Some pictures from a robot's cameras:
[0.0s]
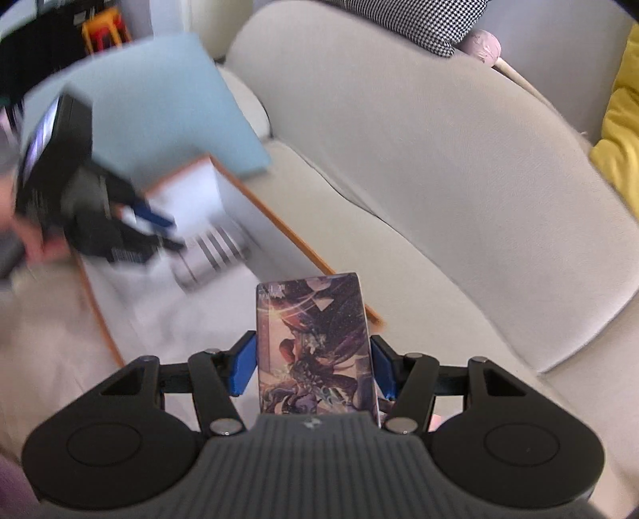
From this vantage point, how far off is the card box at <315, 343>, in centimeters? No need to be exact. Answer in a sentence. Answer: The card box at <315, 343> appears at a camera distance of 12 cm.
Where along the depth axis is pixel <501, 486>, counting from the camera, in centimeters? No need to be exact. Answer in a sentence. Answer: From where the picture was taken, pixel <501, 486> is about 4 cm away.
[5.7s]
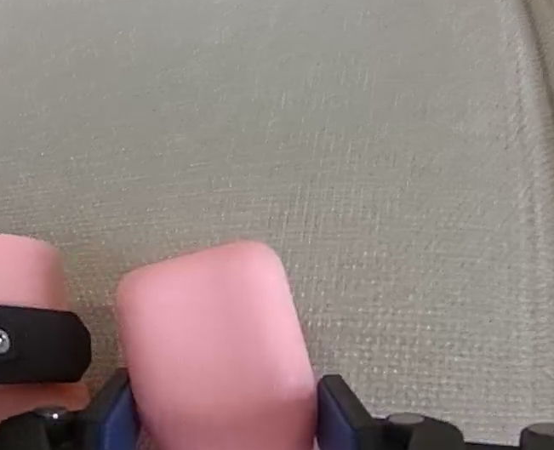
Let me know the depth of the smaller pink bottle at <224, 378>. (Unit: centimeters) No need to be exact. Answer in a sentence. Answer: The depth of the smaller pink bottle at <224, 378> is 13 cm.
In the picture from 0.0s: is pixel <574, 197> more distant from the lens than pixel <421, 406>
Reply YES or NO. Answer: YES
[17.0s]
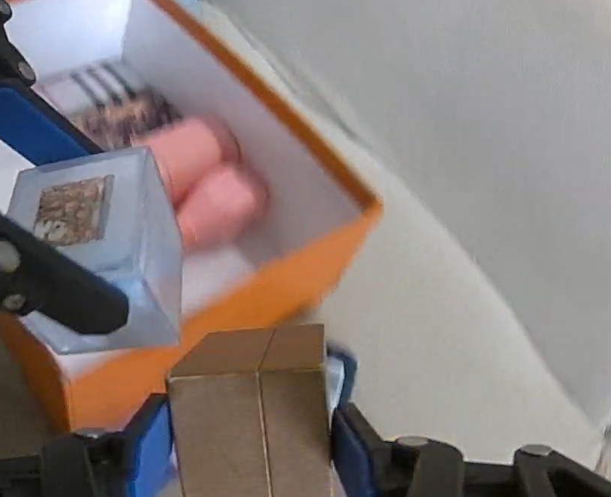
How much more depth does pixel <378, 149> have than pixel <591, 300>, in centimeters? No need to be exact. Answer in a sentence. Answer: The difference in camera distance, pixel <378, 149> minus pixel <591, 300>, is 10 cm.
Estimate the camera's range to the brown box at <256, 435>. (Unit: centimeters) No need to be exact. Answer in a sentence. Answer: From where the picture was taken, the brown box at <256, 435> is about 12 cm away.
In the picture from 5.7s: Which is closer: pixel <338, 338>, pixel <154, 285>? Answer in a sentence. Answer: Weighing pixel <338, 338> against pixel <154, 285> for camera distance, the nearer is pixel <154, 285>.
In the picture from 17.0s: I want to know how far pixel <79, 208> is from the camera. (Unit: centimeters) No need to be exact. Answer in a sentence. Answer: Pixel <79, 208> lies at roughly 15 cm from the camera.
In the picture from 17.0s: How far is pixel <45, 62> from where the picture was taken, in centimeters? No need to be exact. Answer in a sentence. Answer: From where the picture was taken, pixel <45, 62> is about 41 cm away.
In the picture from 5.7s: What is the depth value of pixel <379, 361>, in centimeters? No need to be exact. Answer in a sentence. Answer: The z-distance from the camera to pixel <379, 361> is 18 cm.
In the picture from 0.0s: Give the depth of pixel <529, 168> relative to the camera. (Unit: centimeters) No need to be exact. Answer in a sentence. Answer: Judging by eye, pixel <529, 168> is 31 cm from the camera.
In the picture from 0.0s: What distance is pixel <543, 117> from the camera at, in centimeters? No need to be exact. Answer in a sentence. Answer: In camera coordinates, pixel <543, 117> has a depth of 27 cm.
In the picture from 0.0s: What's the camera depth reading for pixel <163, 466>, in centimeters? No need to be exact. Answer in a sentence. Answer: Pixel <163, 466> lies at roughly 4 cm from the camera.
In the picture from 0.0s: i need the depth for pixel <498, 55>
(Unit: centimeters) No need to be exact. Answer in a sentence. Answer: Measured from the camera, pixel <498, 55> is 27 cm away.
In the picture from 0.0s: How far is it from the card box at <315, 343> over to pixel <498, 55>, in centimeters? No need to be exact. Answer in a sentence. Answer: The distance separating the card box at <315, 343> and pixel <498, 55> is roughly 41 cm.
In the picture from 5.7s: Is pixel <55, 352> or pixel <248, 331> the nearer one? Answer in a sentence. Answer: Of pixel <55, 352> and pixel <248, 331>, the camera is closer to pixel <248, 331>.
